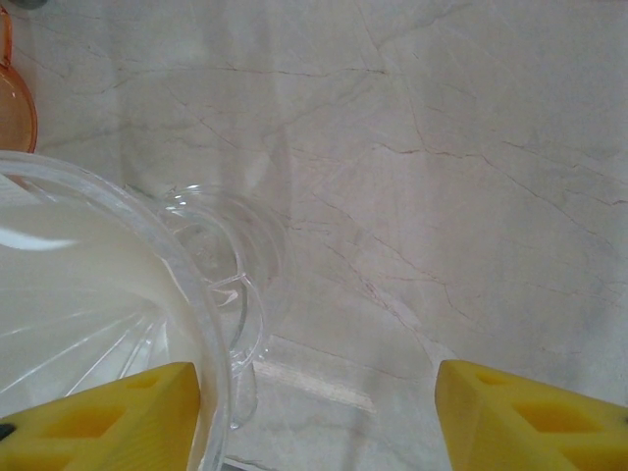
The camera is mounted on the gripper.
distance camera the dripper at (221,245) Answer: The dripper at (221,245) sits about 10.1 inches away.
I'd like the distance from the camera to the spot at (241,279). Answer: Around 10.1 inches.
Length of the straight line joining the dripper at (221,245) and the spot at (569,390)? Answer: Looks like 9.9 inches.
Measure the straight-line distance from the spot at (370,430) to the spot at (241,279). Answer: Looks like 5.3 inches.
